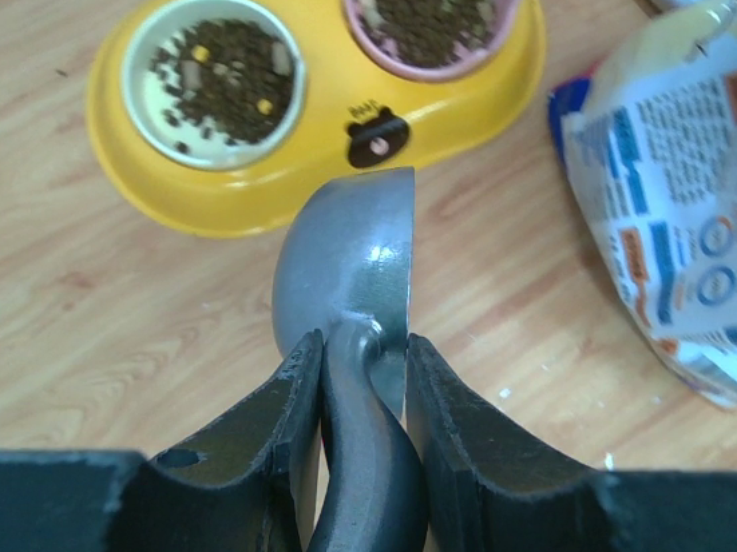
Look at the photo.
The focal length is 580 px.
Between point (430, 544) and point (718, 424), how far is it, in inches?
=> about 18.5 inches
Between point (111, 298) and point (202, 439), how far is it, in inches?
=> about 15.7 inches
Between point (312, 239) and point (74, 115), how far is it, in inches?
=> about 14.7 inches
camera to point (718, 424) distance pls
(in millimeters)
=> about 467 millimeters
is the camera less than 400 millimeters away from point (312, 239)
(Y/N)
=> Y
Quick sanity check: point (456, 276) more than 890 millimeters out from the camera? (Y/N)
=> N
